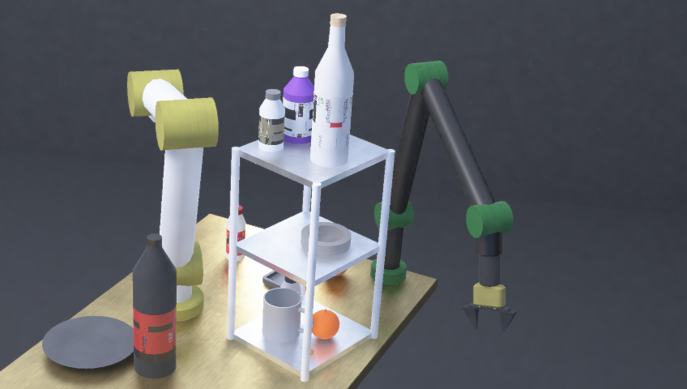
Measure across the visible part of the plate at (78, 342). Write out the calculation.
True span ≈ 19.0 cm
Endpoints: (42, 342), (133, 342)
Span in the image = 133 - 42 = 91 px
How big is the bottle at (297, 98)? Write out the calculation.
True span ≈ 15.9 cm
Endpoints: (295, 142), (300, 66)
Span in the image = √((300 - 295)² + (142 - 66)²) = 76 px
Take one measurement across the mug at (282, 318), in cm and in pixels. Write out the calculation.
True span ≈ 12.2 cm
Endpoints: (282, 342), (284, 288)
Span in the image = √((284 - 282)² + (342 - 288)²) = 54 px
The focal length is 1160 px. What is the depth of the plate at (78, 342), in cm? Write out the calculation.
Distance from the camera = focal length · true span / span in the image = 1160 · 19.0 / 91 = 242.2 cm
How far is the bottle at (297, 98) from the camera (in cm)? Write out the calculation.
Distance from the camera = focal length · true span / span in the image = 1160 · 15.9 / 76 = 242.7 cm
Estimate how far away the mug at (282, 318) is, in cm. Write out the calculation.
Distance from the camera = focal length · true span / span in the image = 1160 · 12.2 / 54 = 262.1 cm
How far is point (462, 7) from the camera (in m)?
5.034
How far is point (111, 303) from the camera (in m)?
2.664
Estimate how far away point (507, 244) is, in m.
5.018
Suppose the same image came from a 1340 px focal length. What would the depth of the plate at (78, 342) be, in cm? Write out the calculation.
Distance from the camera = focal length · true span / span in the image = 1340 · 19.0 / 91 = 279.8 cm
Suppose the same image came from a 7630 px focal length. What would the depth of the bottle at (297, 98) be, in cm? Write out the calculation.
Distance from the camera = focal length · true span / span in the image = 7630 · 15.9 / 76 = 1596.3 cm
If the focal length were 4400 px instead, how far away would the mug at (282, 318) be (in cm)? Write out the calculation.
Distance from the camera = focal length · true span / span in the image = 4400 · 12.2 / 54 = 994.1 cm
